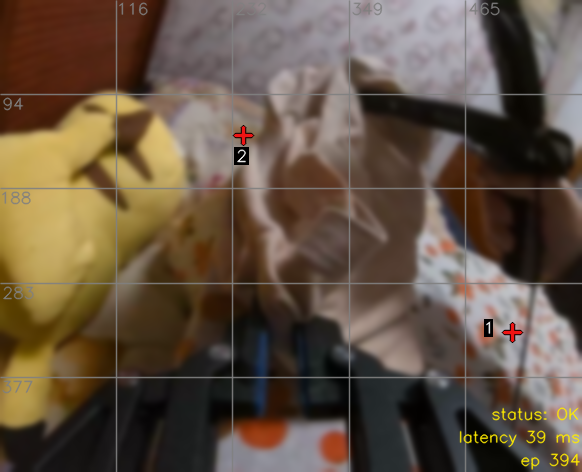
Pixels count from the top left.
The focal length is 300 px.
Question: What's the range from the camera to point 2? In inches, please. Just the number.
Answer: 39

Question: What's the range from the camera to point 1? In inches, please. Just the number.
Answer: 11

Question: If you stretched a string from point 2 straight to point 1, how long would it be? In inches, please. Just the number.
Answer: 37

